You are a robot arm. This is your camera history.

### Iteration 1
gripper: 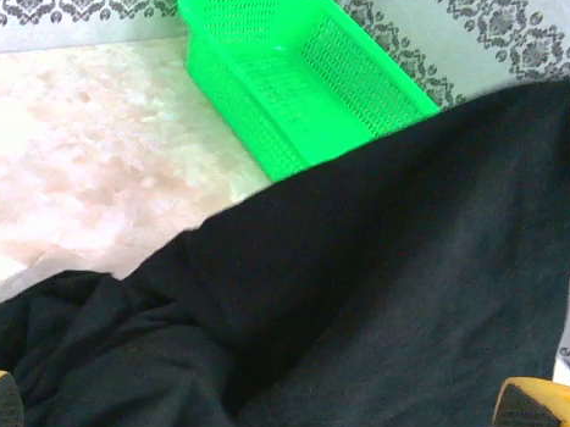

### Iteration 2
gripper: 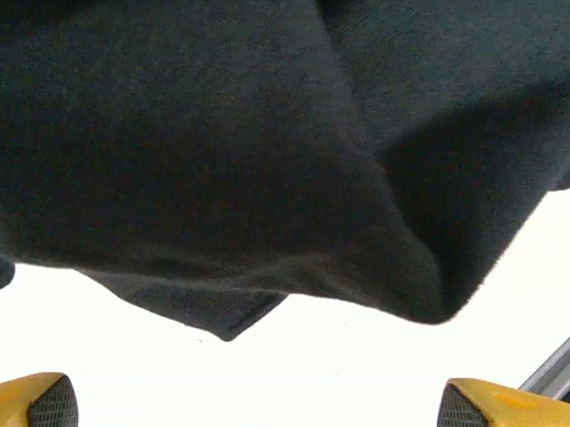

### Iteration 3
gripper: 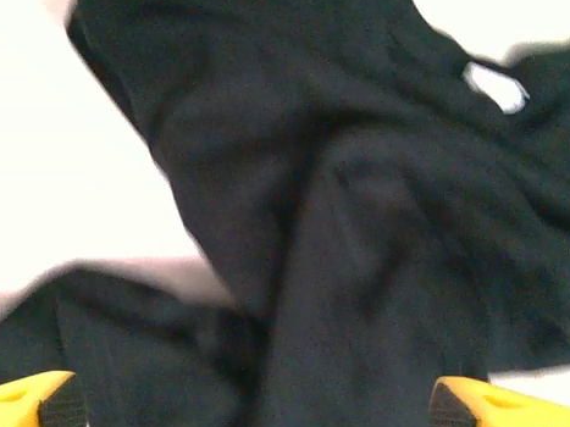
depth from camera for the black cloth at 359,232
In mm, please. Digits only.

250

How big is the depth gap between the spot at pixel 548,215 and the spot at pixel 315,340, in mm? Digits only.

50

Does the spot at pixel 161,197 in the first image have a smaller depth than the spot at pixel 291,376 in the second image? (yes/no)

No.

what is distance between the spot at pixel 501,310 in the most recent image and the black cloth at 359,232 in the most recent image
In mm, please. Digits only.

92

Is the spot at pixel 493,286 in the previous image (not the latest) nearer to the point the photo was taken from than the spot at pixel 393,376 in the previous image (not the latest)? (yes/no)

No.

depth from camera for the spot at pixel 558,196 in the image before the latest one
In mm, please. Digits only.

345

